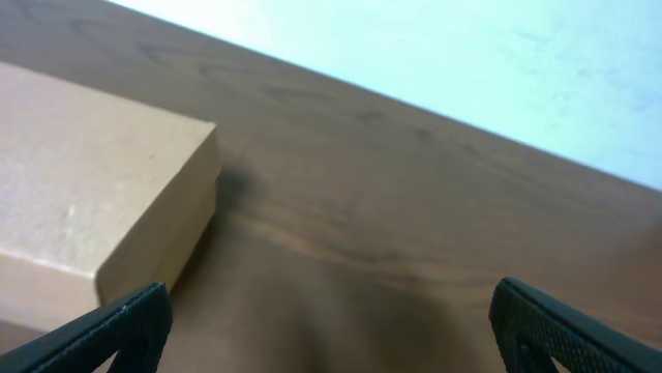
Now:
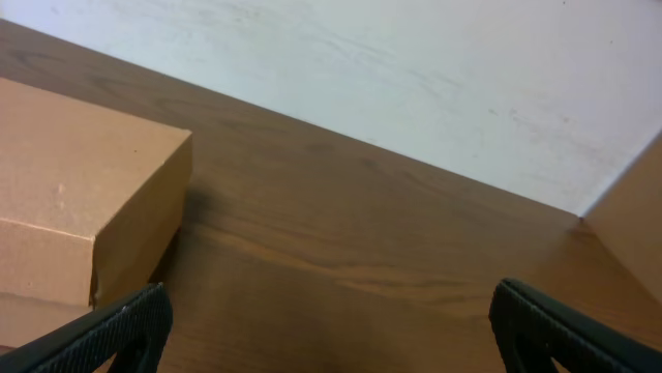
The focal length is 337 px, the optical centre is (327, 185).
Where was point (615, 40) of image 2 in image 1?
out of view
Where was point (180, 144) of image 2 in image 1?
[201, 142]
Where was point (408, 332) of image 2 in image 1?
[445, 340]
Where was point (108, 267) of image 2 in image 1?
[119, 292]
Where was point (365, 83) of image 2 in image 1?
[425, 40]
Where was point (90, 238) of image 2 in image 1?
[91, 275]
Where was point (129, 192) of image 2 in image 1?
[138, 212]
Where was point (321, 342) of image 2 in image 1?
[348, 347]
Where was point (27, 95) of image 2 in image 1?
[56, 92]
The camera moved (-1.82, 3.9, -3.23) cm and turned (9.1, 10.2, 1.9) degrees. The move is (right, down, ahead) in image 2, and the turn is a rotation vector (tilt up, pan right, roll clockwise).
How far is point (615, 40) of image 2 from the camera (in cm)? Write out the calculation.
In image 1: out of view, so can't triangulate
Estimated depth ≈ 51.6 cm
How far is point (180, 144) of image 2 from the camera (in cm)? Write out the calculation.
In image 1: (201, 142)
Lens distortion: small
Without the rotation = (201, 142) rotated by (-9.1, -10.2, -1.9) degrees = (127, 200)
Parallax in y = 200 - 144 = 56 px
Pixels from centre = 200 - 185 = 15 px
Depth = (focal length · move down - pixels from centre · move ahead) / parallax = (337 · 3.9 - 15 · (-3.23)) / 56 = (1314.3 - (-48.45)) / 56 = 1362.75 / 56 = 24.3 cm
